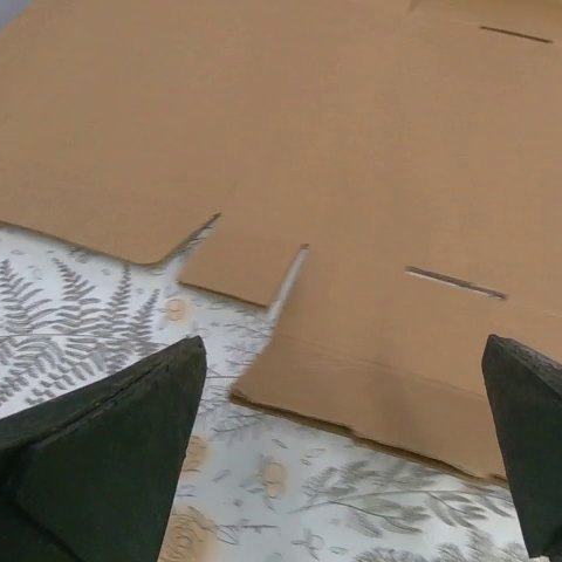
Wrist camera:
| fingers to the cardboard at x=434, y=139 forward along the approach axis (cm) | 22.3 |
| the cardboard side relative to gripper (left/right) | right |
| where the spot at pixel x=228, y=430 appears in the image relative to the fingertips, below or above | below |
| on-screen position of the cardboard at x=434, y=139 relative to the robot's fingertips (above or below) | above |
